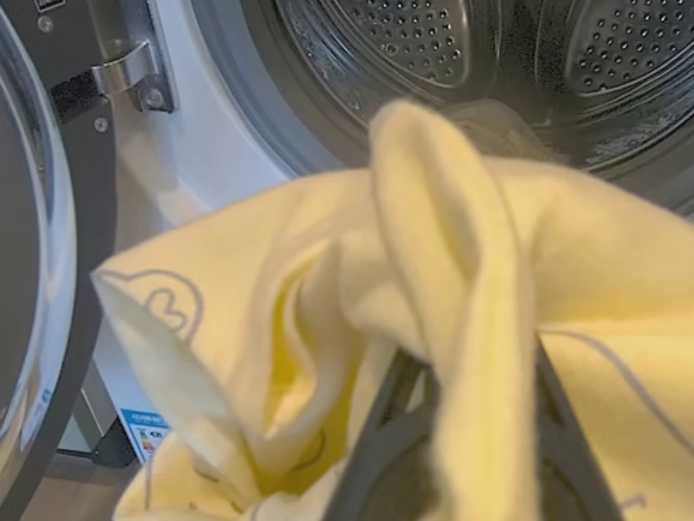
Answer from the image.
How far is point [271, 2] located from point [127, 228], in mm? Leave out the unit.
168
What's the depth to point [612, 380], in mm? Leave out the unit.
90
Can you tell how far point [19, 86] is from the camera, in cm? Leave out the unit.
24.8
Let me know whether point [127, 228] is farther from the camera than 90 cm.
No.
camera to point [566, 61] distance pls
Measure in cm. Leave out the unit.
38.1
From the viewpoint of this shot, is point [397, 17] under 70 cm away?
Yes.
